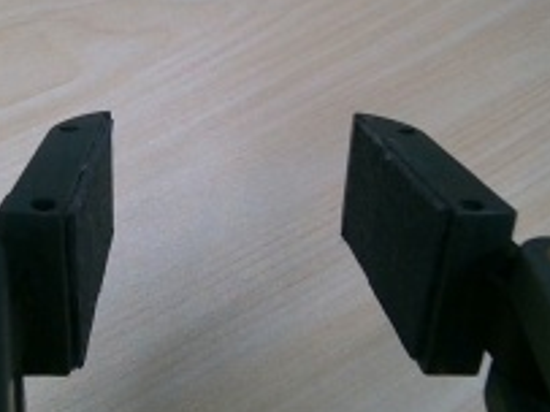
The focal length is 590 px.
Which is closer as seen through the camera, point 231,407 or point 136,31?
point 231,407

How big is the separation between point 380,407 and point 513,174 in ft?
0.25

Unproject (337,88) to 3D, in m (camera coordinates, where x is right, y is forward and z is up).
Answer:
(0.018, 0.177, 0.035)

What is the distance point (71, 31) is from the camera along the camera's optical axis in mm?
174

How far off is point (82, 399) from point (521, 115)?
144mm

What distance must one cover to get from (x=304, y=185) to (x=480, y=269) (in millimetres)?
81

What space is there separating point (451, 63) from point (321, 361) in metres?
0.10

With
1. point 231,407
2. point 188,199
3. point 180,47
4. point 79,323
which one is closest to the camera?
point 79,323

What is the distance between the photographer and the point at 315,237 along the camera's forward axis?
153mm

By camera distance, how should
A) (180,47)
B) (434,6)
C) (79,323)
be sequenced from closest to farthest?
(79,323)
(180,47)
(434,6)

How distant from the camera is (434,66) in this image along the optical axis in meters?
0.19

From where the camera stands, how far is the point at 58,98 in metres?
0.16

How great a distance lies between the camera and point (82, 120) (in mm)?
103

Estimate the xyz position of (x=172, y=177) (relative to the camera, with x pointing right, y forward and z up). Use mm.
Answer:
(-28, 155, 8)

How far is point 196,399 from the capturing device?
131 mm

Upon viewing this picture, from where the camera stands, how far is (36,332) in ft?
0.26

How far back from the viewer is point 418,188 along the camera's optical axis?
86mm

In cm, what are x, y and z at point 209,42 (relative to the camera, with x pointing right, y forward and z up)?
(-2.0, 17.9, 5.1)

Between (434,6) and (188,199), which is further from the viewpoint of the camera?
(434,6)

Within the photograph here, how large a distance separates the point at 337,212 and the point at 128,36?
84 mm

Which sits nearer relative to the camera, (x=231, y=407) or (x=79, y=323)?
(x=79, y=323)

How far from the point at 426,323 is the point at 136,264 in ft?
0.26

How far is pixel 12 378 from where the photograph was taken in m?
0.06
